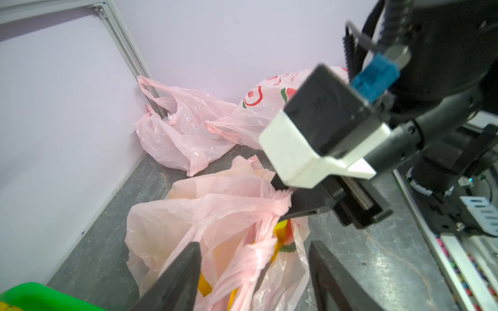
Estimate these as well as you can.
How much approach distance remains between the fingertips and the translucent pink plastic bag at (177, 139)? Answer: The translucent pink plastic bag at (177, 139): 13.3 inches.
Should the TCP slide left or right to align with the translucent pink plastic bag at (177, 139)? Answer: Pretty sure it's left.
